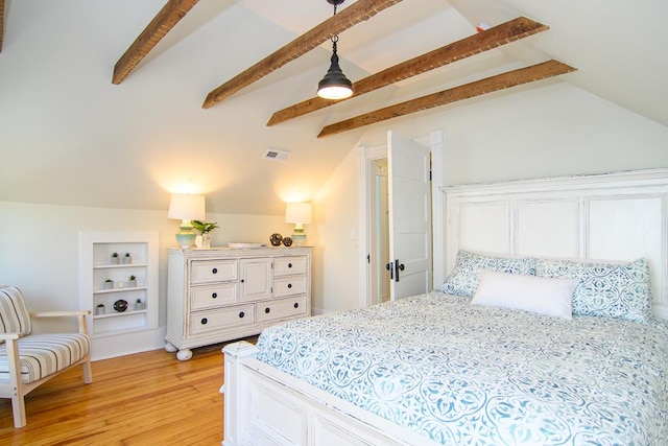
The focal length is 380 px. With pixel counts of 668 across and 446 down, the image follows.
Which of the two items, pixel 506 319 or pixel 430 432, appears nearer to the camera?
pixel 430 432

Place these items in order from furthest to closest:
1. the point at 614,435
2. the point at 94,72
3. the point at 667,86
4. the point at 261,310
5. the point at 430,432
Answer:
the point at 261,310
the point at 94,72
the point at 667,86
the point at 430,432
the point at 614,435

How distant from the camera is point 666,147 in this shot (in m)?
2.43

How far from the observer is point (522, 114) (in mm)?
3062

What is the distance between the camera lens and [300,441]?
1536 millimetres

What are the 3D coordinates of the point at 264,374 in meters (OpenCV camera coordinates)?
(-0.32, 0.70, 1.73)

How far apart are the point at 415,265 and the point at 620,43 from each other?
6.97 ft

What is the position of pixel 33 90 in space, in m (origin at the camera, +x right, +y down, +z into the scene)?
(-1.91, -0.84, 2.38)

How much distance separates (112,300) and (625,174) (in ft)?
14.2

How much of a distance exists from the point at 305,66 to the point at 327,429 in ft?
8.88

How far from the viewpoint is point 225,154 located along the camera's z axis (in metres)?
3.59

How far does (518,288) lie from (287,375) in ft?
5.01

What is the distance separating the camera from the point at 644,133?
98.6 inches

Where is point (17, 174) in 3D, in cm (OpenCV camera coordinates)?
(-237, -36, 281)

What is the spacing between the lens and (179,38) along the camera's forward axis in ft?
8.16

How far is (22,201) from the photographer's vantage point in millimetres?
3006

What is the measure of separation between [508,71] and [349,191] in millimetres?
2050

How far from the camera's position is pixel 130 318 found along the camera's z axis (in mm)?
3648

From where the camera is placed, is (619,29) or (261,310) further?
(261,310)

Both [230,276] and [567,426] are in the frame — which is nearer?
[567,426]

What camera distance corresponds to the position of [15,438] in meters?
2.09

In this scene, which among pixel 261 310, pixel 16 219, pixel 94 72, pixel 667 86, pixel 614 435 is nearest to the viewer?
pixel 614 435

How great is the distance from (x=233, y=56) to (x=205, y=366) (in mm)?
2519
